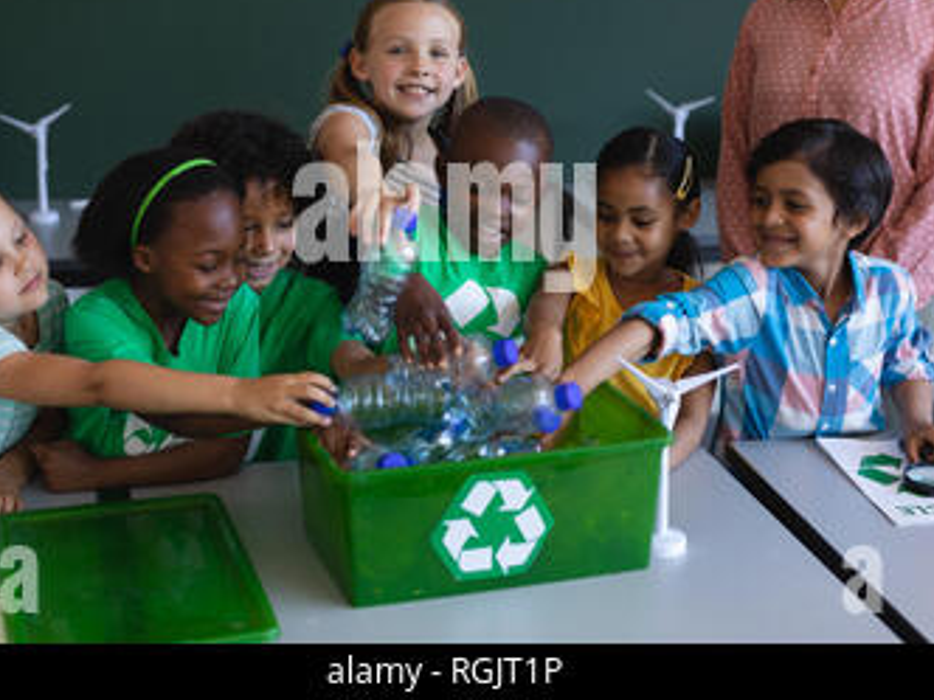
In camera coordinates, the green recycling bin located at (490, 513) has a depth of 206.1 centimeters.
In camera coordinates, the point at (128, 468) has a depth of 238.3 centimeters.
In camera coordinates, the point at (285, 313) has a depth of 261.4 centimeters.
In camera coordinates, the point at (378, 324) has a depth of 253.6 centimeters.
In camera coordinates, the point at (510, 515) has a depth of 207.3 centimeters.
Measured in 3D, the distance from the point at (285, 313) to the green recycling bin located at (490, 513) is 64.4 centimeters.
